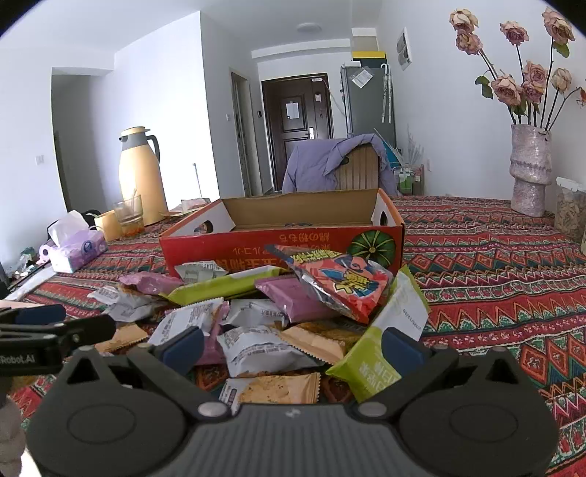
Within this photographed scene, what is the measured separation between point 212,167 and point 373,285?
9.466ft

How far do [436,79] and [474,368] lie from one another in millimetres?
1839

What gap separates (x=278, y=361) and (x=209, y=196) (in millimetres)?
2964

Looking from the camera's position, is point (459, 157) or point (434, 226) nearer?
point (434, 226)

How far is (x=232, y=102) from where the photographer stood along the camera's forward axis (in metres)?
3.053

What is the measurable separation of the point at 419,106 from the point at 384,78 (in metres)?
1.130

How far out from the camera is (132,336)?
0.242 metres

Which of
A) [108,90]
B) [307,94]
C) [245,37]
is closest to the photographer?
[108,90]

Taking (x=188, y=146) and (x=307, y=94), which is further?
(x=307, y=94)

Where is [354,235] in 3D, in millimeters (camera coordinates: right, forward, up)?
(68, 303, 34)

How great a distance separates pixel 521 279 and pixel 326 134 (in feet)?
15.426

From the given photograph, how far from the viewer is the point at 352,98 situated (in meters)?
2.606

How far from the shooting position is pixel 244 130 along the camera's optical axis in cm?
372.6

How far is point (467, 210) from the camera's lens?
555 millimetres

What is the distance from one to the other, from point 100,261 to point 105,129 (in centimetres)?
342.2

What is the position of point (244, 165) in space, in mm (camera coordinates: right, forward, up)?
(-703, 3635, 1413)

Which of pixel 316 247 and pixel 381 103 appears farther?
pixel 381 103

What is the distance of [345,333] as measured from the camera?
21.1cm

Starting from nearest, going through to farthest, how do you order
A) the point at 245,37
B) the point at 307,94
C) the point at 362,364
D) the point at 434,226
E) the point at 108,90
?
1. the point at 362,364
2. the point at 434,226
3. the point at 108,90
4. the point at 245,37
5. the point at 307,94

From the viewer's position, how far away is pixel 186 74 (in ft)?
7.445

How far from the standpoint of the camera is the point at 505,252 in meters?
0.344

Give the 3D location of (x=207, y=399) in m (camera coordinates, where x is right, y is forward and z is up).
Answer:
(-0.021, 0.059, -0.033)

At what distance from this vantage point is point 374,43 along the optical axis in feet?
8.636
